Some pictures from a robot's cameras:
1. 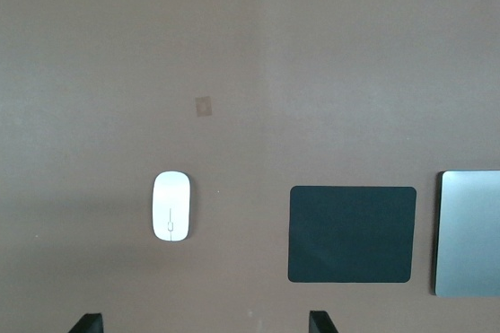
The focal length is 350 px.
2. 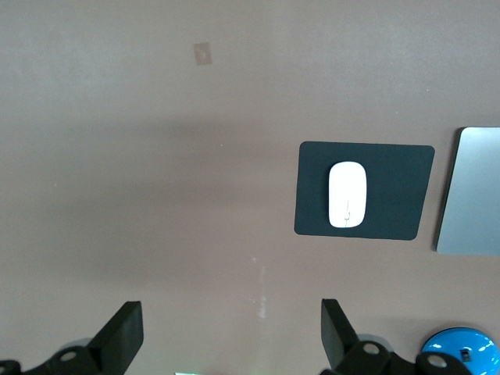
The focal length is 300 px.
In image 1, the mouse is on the left.
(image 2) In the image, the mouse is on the right.
